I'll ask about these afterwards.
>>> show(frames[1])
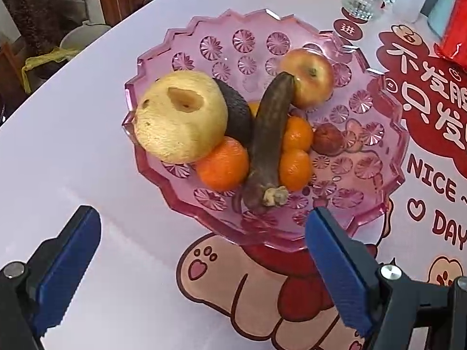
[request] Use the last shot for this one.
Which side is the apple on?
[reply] Right.
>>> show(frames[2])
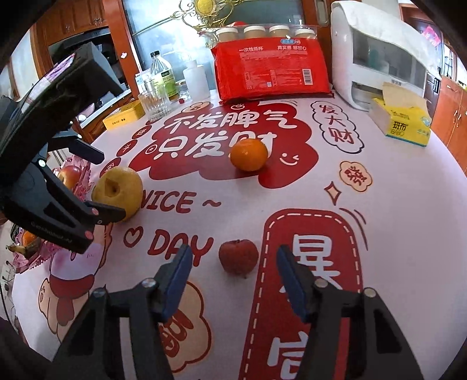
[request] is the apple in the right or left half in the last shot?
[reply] Left.
